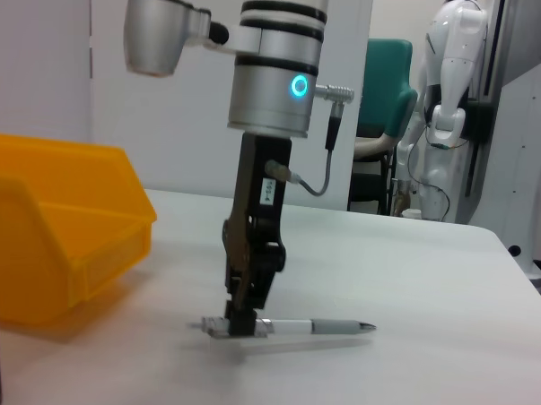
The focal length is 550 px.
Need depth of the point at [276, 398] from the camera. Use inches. 13.9 inches
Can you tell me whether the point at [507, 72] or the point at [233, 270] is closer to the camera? the point at [233, 270]
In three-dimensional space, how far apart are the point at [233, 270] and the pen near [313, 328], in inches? 3.6 inches
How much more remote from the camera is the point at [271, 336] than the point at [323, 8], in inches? 4.1 inches
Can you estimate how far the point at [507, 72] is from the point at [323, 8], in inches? 69.4 inches
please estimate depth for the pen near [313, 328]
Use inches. 16.2 inches
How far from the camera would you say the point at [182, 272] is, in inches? 21.2 inches
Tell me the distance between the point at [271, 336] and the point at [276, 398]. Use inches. 3.1 inches
